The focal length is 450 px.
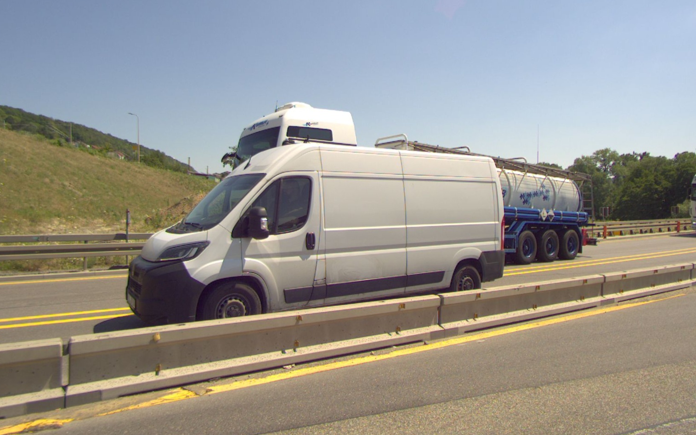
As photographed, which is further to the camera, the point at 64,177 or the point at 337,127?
the point at 64,177

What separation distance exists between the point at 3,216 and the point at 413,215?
19.6 m

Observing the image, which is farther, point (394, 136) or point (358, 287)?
point (394, 136)

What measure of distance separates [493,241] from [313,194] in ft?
11.7

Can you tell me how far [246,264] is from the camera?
5.33 m

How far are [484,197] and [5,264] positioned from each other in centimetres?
1190

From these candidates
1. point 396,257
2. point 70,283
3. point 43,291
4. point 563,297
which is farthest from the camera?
point 70,283

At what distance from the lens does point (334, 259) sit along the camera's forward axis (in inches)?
239

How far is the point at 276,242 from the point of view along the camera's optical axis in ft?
18.3

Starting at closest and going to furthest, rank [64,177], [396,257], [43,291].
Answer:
[396,257] < [43,291] < [64,177]

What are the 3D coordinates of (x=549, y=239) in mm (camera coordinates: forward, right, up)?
(15090, 6642, -677)

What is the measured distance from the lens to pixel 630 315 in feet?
22.4

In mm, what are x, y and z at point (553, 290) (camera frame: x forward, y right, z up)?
(7198, 3231, -1111)

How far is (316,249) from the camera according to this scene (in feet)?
19.4

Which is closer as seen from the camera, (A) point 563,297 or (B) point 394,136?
(A) point 563,297

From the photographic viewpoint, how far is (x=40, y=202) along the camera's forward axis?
78.2 feet

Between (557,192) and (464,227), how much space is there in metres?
10.0

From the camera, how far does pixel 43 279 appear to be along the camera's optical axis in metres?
9.28

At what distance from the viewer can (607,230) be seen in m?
27.2

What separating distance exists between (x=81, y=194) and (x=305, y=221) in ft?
104

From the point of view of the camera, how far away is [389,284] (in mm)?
6642

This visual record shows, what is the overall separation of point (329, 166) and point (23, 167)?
30537 millimetres

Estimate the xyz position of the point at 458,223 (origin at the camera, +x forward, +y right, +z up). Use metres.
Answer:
(7.44, 1.80, -0.10)
